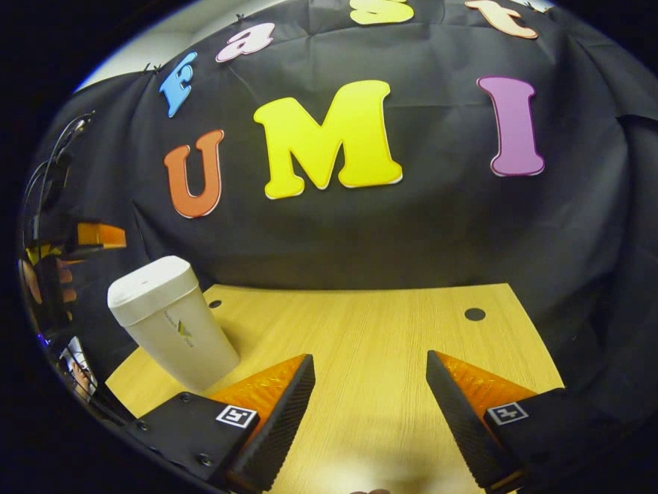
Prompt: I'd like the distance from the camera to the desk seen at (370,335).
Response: Approx. 21.1 inches.

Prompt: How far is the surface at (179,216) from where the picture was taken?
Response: Approx. 32.5 inches.

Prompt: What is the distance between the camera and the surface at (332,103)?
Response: Approx. 19.5 inches.

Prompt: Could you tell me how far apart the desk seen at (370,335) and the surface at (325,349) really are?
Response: Approx. 4.5 inches.

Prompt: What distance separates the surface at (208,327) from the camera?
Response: Approx. 17.2 inches.

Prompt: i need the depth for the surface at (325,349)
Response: Approx. 20.5 inches.

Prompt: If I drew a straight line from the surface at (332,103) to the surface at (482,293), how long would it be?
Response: Approx. 28.7 inches.

